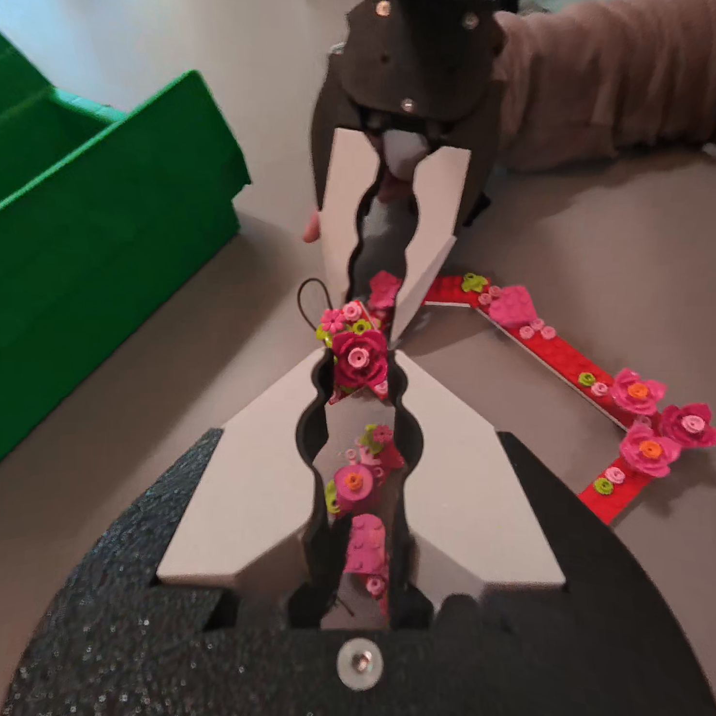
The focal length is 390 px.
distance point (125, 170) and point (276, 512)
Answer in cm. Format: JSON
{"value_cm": 20.6}

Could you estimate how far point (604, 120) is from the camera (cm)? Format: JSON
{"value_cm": 28.2}

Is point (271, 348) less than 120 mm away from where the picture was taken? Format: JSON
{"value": false}

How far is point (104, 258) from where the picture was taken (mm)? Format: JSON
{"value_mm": 215}

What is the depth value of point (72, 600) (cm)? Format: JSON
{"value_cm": 5.6}

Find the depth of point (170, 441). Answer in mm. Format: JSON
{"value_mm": 214}

